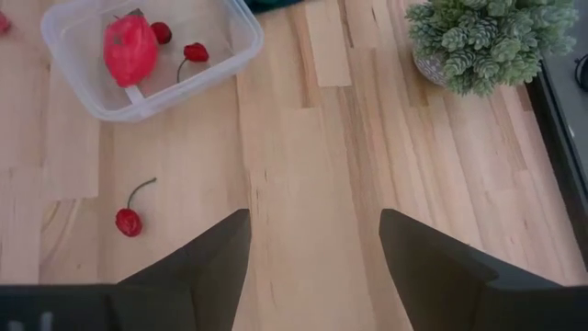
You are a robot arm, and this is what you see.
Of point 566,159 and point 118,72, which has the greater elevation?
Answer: point 118,72
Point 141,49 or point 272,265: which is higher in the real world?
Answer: point 141,49
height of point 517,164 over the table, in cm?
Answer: around 0.0 centimetres
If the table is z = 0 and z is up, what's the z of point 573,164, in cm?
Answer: around 1.7 centimetres
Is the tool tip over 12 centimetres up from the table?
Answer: yes
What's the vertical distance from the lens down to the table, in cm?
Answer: around 30.6 centimetres
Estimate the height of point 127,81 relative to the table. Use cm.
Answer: around 3.6 centimetres
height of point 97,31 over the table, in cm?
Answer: around 2.8 centimetres
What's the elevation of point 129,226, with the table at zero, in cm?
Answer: around 2.1 centimetres
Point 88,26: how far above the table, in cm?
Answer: around 3.7 centimetres
